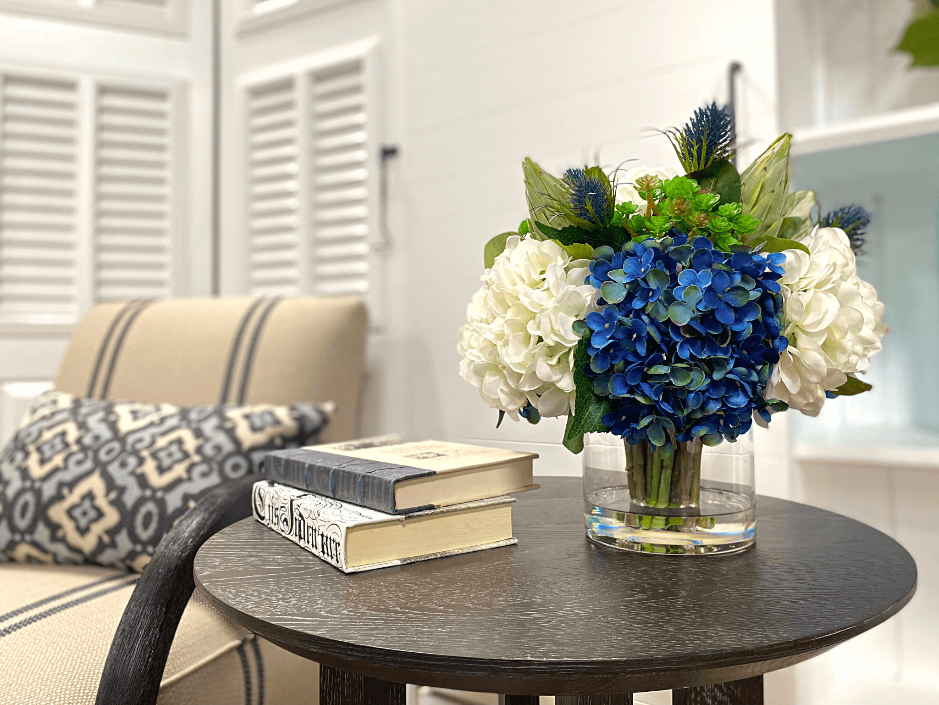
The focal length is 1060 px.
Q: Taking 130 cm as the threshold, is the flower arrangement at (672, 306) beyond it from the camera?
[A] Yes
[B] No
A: [B]
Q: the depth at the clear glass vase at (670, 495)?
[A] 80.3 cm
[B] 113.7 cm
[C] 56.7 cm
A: [A]
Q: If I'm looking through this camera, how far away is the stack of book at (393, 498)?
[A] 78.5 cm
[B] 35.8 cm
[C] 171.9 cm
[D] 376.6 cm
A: [A]
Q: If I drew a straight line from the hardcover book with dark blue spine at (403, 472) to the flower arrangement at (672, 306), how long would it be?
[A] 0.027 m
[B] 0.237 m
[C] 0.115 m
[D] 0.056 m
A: [B]
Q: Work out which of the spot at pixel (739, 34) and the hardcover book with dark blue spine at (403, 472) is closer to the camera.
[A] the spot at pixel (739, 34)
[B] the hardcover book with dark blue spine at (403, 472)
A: [B]
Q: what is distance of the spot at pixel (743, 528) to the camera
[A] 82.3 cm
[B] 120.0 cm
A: [A]
